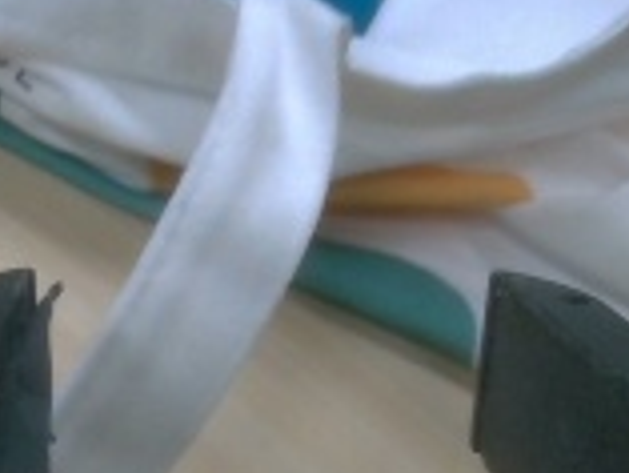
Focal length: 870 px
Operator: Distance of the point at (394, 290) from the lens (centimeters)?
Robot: Around 20.4cm.
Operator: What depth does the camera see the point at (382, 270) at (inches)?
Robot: Around 8.2in.
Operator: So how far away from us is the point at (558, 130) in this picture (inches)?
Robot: Around 7.7in.
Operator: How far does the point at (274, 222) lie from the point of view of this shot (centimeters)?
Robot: Around 13.4cm.
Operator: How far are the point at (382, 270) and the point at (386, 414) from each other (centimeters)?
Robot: Around 3.4cm.
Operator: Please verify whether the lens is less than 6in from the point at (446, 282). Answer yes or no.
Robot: No.
